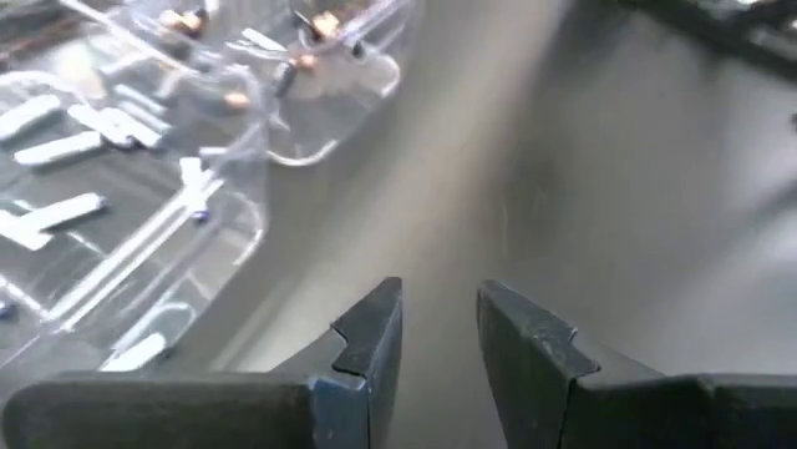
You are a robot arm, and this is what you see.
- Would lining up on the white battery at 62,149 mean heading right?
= No
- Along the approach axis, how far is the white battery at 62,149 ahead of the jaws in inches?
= 6.3
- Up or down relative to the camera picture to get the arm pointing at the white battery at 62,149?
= up
